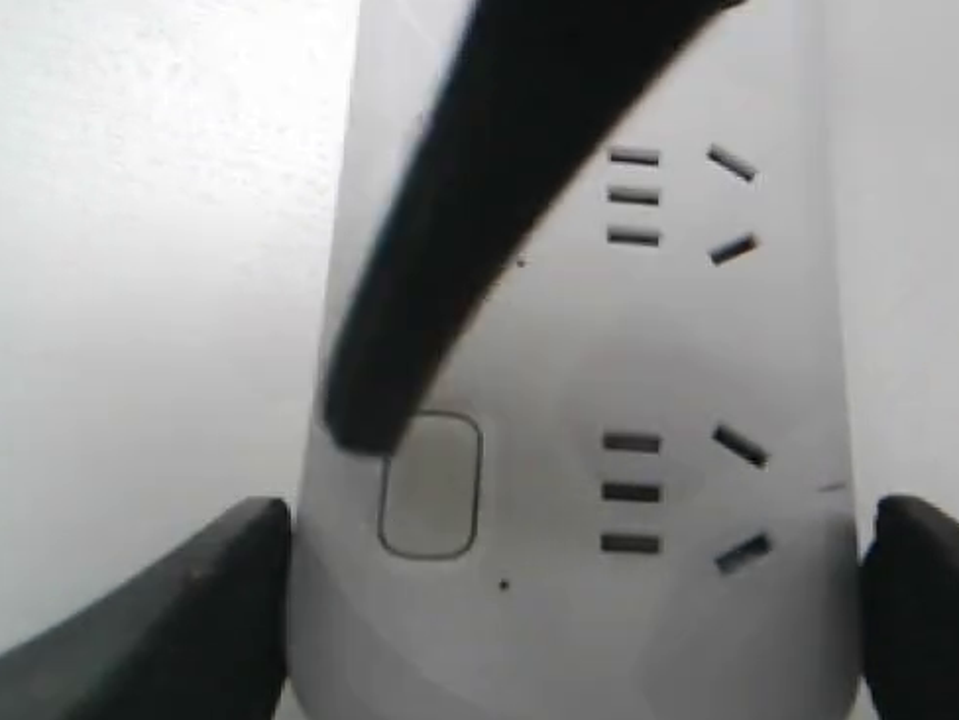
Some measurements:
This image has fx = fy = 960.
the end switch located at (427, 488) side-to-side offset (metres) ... left by 0.019
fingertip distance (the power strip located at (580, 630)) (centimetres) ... 0.9
